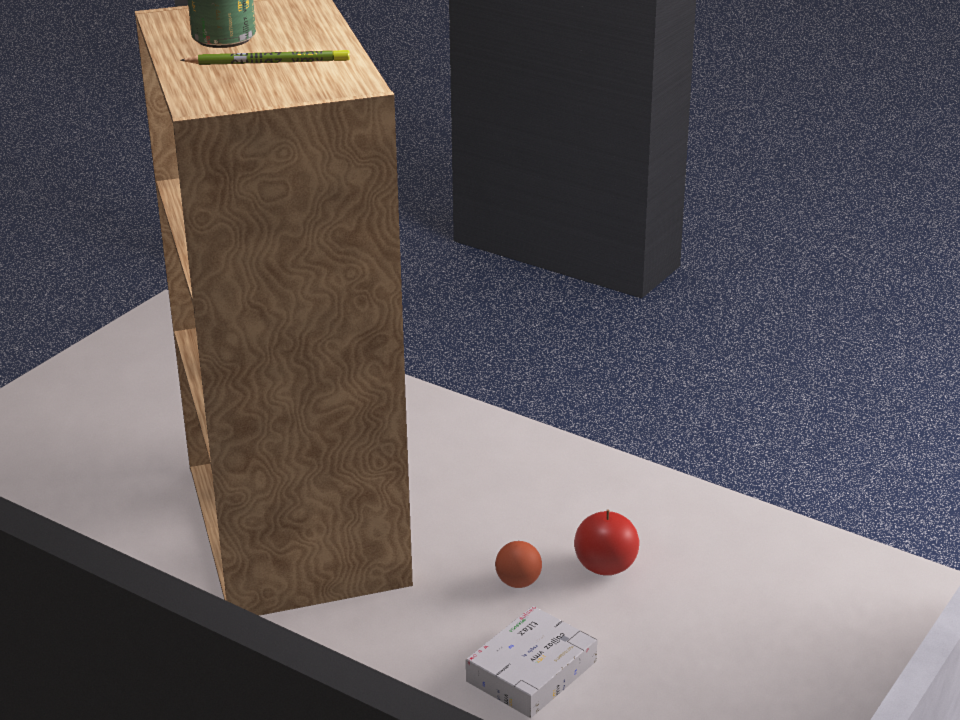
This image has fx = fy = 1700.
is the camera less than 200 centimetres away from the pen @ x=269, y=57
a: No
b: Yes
b
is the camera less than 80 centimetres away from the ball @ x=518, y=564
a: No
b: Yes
a
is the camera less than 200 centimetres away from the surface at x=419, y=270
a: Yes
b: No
b
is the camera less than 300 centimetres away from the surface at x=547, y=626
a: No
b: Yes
b
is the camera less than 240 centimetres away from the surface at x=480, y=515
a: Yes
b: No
a
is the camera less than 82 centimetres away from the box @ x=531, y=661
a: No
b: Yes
a
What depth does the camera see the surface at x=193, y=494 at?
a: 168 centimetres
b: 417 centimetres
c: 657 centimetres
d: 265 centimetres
a
